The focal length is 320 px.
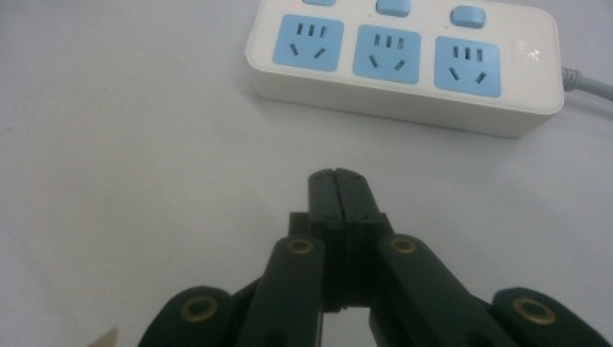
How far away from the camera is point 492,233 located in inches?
6.56

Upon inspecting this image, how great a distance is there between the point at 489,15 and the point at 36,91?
27.1 centimetres

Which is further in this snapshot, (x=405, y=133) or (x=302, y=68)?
(x=405, y=133)

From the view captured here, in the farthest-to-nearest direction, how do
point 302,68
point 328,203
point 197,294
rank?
point 302,68
point 328,203
point 197,294

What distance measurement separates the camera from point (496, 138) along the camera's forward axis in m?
0.18

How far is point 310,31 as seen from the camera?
0.560ft

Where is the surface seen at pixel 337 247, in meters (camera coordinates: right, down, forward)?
(0.008, 0.019, 0.081)

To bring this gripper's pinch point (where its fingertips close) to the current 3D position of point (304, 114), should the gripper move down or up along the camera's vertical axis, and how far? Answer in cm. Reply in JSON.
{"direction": "up", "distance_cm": 4.1}

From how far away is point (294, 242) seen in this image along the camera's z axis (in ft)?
0.24

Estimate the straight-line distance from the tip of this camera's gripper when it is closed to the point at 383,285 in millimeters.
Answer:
48

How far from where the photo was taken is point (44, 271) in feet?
0.52

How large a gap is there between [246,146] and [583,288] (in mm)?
191

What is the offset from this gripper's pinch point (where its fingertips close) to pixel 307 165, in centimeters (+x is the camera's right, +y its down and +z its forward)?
(-0.8, -1.1, 6.5)

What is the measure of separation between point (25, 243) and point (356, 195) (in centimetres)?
17.6

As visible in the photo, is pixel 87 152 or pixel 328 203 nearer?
pixel 328 203

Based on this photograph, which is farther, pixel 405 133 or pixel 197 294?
pixel 405 133

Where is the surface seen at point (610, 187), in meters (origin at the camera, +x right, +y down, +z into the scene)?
(0.172, 0.008, 0.176)

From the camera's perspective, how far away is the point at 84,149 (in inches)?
7.03

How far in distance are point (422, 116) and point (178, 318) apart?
0.16 m

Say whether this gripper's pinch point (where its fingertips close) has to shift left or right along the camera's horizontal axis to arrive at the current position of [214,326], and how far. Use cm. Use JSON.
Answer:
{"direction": "left", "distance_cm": 2.4}

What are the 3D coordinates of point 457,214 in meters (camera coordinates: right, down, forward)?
(0.082, 0.023, 0.170)

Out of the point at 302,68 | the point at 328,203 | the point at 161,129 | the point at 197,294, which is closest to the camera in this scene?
the point at 197,294

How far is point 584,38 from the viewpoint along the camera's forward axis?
209 mm

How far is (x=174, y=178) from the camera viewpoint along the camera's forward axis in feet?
0.57

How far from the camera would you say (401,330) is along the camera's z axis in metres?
0.06

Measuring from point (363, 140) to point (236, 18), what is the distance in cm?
12.0

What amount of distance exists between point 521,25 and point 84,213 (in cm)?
26.0
